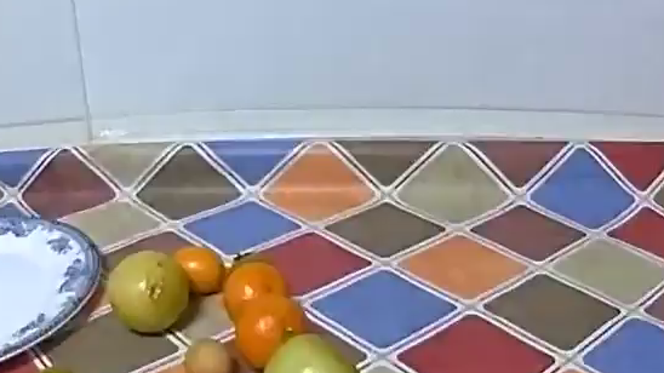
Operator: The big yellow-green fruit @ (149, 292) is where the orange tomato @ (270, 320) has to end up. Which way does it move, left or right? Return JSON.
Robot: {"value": "left"}
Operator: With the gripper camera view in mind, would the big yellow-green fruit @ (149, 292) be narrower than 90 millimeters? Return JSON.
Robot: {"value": true}
